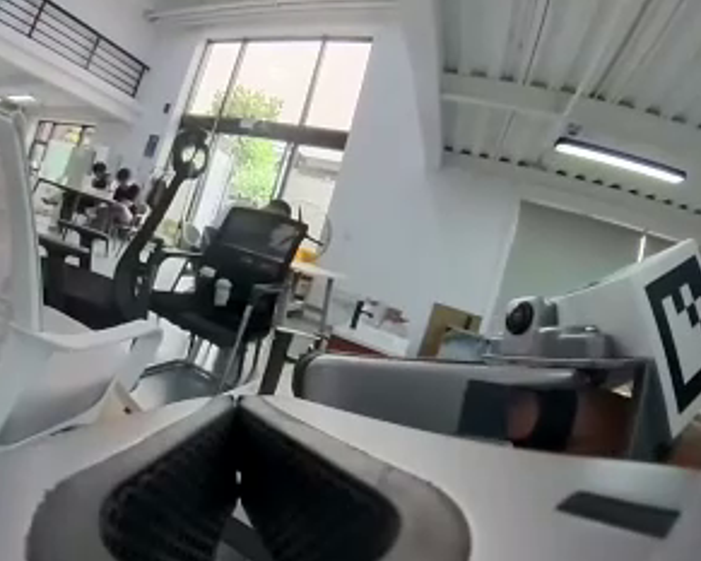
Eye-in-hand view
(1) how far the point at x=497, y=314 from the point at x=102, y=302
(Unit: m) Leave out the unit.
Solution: 4.21
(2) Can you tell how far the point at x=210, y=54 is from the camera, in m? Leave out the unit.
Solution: 4.92
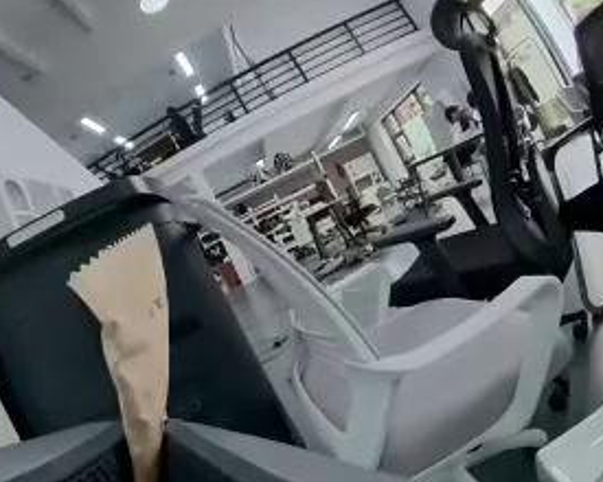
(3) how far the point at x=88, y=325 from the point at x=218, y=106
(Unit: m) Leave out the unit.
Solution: 5.58
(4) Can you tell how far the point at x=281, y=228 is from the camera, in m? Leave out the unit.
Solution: 5.37
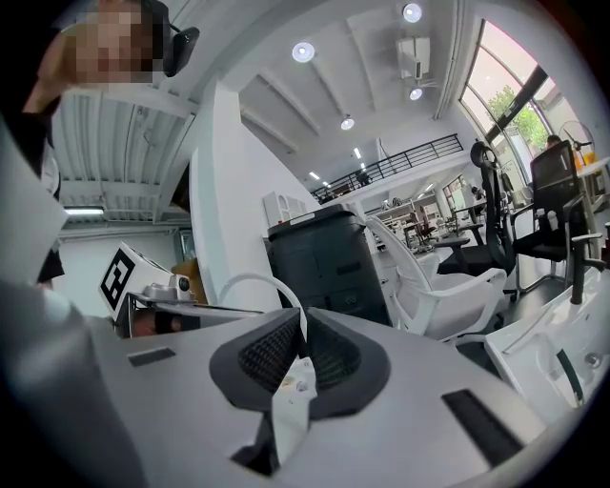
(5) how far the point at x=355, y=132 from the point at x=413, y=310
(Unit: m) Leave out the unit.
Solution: 5.99
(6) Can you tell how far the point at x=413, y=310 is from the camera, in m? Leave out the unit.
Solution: 0.46
